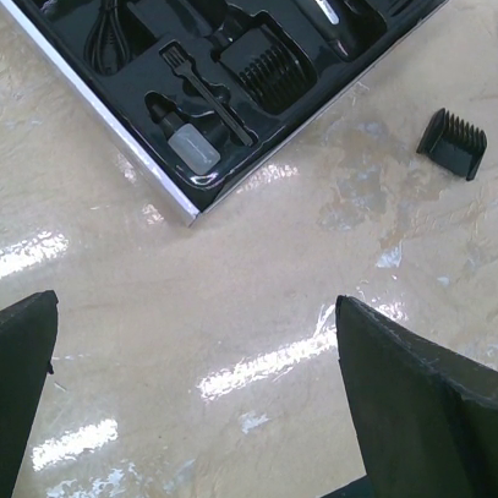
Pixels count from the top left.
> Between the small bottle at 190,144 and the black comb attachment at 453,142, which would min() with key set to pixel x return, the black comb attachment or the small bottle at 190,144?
The small bottle.
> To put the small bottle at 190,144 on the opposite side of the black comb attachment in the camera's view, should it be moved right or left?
Right.
